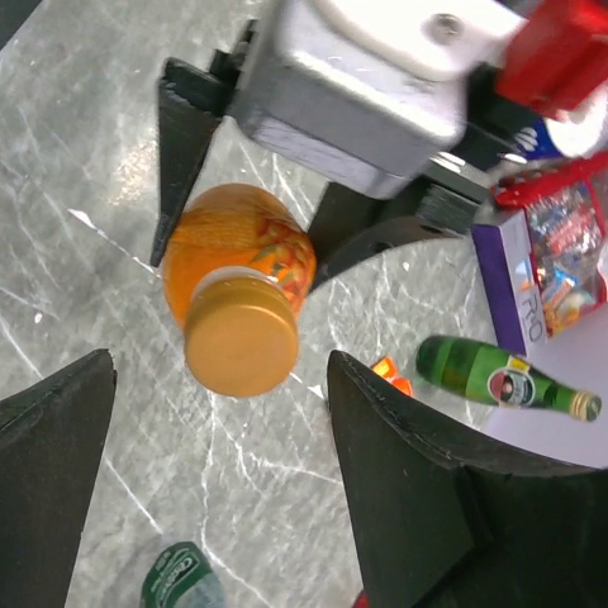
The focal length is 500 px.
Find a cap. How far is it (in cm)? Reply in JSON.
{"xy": [242, 342], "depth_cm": 16.6}
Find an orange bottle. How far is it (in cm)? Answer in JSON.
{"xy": [240, 265], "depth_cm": 18.6}
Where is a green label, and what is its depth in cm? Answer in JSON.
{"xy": [180, 566], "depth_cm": 42.0}
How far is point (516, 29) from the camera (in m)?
0.098
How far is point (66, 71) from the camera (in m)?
0.380
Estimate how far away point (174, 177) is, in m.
0.192
